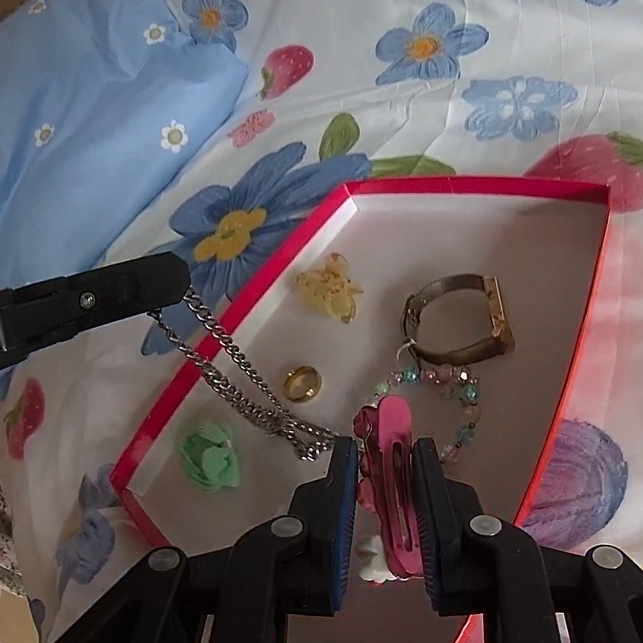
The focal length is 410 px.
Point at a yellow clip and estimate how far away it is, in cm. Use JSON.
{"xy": [328, 286], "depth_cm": 24.1}
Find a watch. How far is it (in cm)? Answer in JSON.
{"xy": [458, 322], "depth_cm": 21.5}
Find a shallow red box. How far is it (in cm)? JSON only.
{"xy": [588, 313], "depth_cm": 15.3}
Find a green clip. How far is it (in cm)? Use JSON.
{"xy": [212, 459], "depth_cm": 19.4}
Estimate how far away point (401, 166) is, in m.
0.344
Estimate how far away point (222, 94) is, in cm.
53.4
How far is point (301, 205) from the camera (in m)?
0.350
